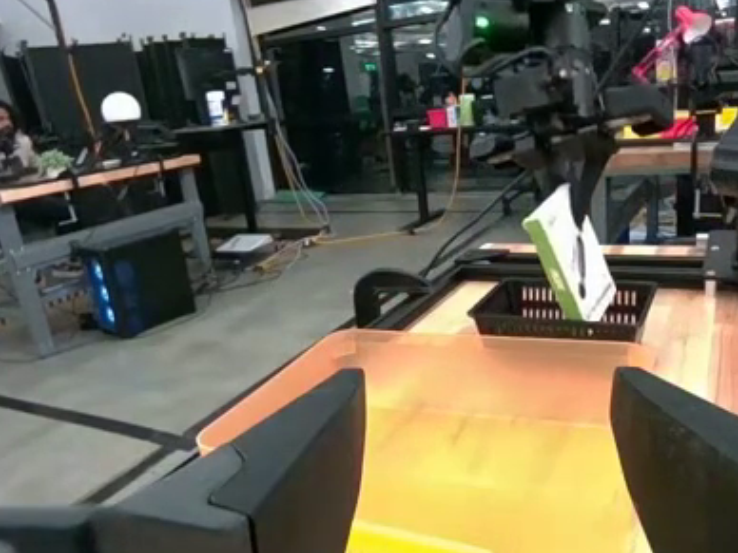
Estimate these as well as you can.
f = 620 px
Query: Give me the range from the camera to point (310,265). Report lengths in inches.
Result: 162.5 in
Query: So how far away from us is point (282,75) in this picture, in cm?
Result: 537.0 cm
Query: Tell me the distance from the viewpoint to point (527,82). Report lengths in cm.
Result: 50.3 cm
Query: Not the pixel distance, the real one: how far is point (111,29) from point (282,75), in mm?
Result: 1407 mm
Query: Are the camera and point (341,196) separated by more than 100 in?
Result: yes
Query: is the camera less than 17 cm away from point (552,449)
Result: no
